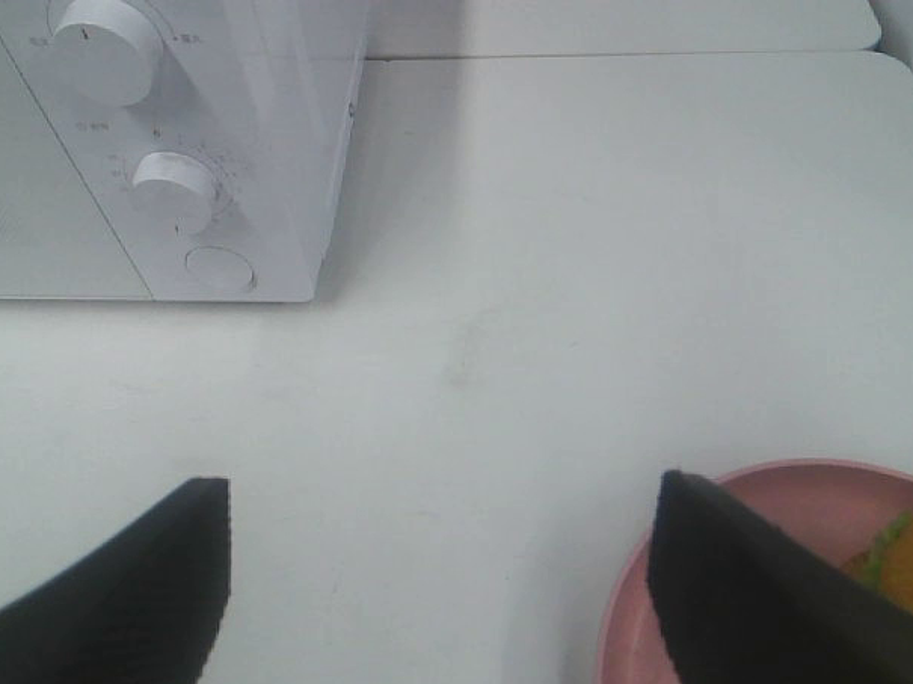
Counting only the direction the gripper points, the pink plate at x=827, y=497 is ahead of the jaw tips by 18.8cm.
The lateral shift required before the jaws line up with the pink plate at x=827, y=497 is 17.8cm right.
